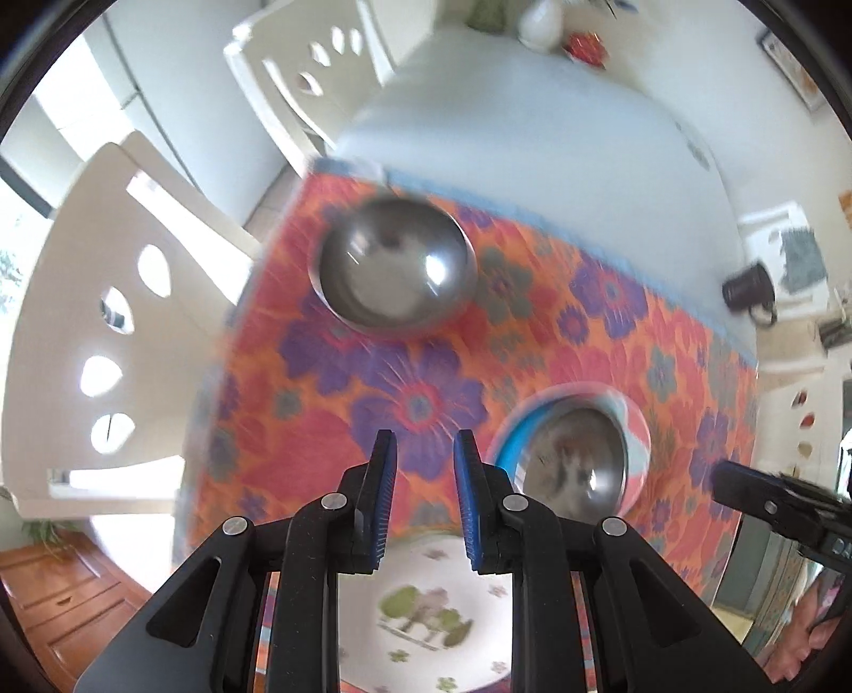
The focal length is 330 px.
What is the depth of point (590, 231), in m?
0.335
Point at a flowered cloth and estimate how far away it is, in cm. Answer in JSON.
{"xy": [306, 393], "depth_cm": 25.8}
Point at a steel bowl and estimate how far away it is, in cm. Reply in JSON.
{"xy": [394, 268], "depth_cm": 26.2}
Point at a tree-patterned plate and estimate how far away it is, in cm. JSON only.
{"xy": [427, 624], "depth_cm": 21.2}
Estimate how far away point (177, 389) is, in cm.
26.4
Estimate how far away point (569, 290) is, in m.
0.305
